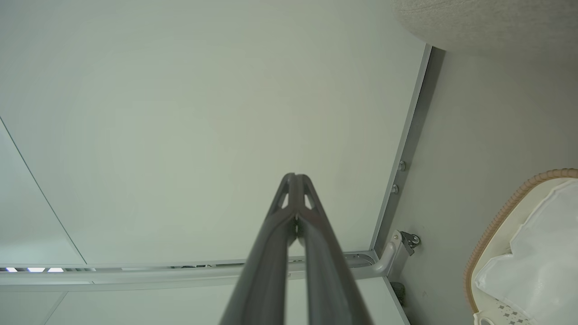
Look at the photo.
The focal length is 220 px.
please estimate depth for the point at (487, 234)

Depth: 34.2 cm.

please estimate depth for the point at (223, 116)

Depth: 62.2 cm.

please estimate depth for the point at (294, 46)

Depth: 55.5 cm.

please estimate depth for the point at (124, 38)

Depth: 50.6 cm.

